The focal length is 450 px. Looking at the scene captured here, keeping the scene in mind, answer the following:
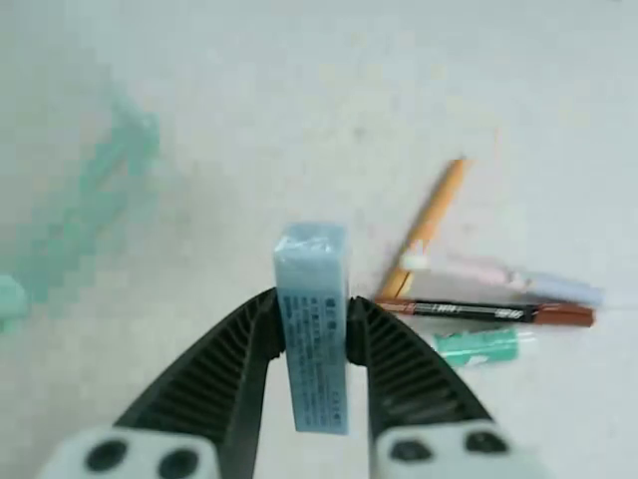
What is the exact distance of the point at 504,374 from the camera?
0.271 metres

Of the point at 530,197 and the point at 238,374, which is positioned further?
the point at 530,197

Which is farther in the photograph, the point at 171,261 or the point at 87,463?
the point at 171,261

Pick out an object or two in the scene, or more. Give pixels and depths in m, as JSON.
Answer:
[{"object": "pale blue eraser", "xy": [314, 330], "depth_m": 0.128}, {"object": "brown pen", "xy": [488, 312], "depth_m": 0.264}, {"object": "pale pen", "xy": [528, 282], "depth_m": 0.276}, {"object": "yellow pencil", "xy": [429, 225], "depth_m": 0.283}]

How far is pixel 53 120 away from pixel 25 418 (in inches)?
6.95

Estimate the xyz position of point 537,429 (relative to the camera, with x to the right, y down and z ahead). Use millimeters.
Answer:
(123, 111, 265)

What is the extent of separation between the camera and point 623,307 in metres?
0.285

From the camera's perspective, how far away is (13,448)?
9.52 inches

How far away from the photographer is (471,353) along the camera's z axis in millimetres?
253

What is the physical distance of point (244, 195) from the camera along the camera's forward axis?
282mm

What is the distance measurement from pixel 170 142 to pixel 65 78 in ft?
0.260

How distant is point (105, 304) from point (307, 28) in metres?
0.219

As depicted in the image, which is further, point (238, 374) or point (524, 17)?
point (524, 17)

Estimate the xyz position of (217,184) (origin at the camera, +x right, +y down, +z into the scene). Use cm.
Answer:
(-7.0, -3.5, 28.2)

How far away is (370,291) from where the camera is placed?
0.275 metres

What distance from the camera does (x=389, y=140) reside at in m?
0.296

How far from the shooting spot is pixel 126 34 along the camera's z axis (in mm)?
295

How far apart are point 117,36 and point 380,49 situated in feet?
0.569
